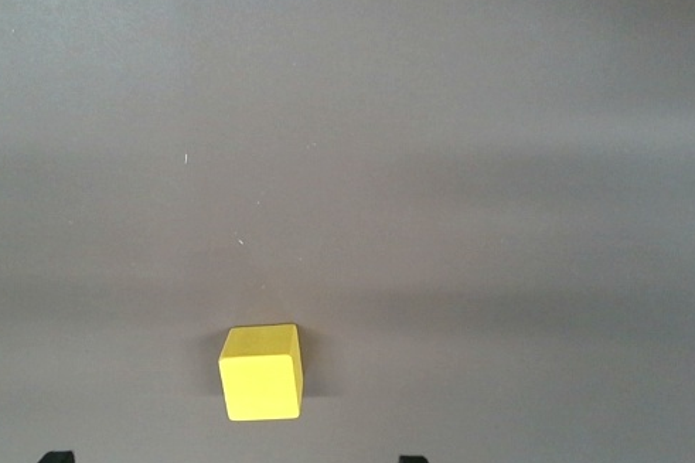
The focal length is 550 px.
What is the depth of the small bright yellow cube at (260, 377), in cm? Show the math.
Physical size ≈ 6.5 cm
Edges: (258, 325), (263, 419)
Size in pixels = sqrt((263 - 258)^2 + (419 - 325)^2) = 94 px
Depth = focal length * physical size / size in pixels = 550 * 6.5 / 94 = 38.0 cm
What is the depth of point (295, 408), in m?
0.367
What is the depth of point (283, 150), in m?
0.358
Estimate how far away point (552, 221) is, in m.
0.358
